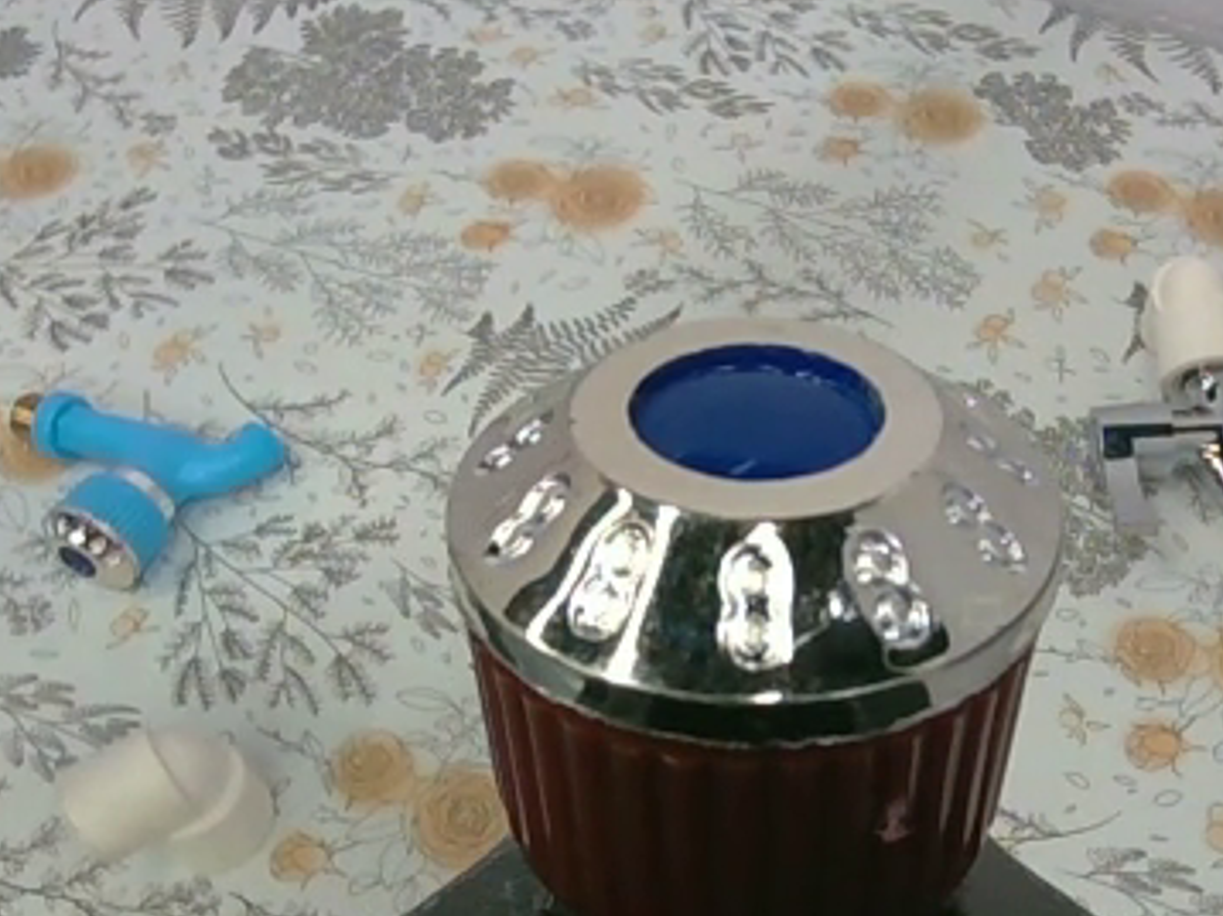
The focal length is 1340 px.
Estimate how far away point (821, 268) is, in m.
0.597
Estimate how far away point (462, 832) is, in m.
0.454
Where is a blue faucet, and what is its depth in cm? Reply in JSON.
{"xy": [111, 524], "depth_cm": 48.6}
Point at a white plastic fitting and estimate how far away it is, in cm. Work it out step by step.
Position in the image: (165, 787)
Edges: (59, 782), (272, 810)
Apparent span = sqrt((272 - 59)**2 + (810 - 782)**2) = 215 px
Physical span ~ 6.7 cm
Distance from the camera = focal length * physical span / apparent span = 1340 * 6.7 / 215 = 41.8 cm
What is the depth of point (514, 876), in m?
0.104
